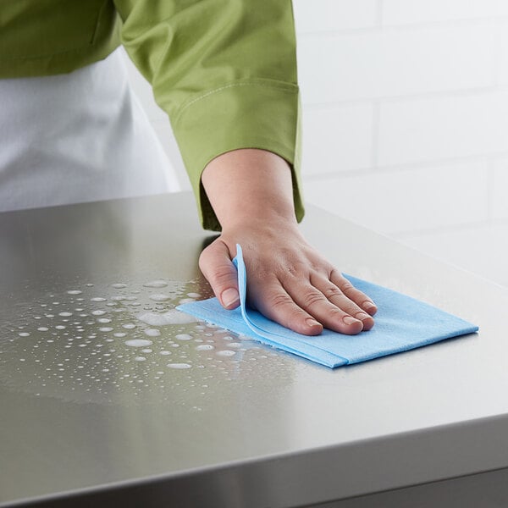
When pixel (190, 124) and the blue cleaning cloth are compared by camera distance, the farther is pixel (190, 124).
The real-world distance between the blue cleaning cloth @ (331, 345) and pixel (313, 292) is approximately 0.4 ft.
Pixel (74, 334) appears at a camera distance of 4.4 ft.
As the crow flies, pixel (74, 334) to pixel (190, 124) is 1.4 ft.
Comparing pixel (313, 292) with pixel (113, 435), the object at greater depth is pixel (313, 292).
